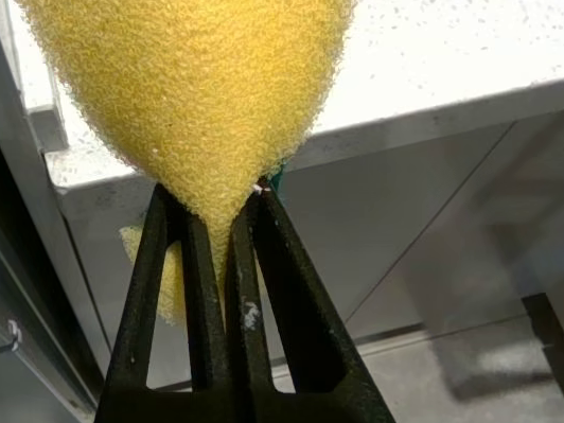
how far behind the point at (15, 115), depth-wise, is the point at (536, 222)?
460 millimeters.
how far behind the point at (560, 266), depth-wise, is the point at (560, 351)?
201 millimeters.
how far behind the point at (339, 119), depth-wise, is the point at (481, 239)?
364 millimeters.
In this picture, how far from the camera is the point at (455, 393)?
1250 millimeters.
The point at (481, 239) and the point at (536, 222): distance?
57 millimeters.
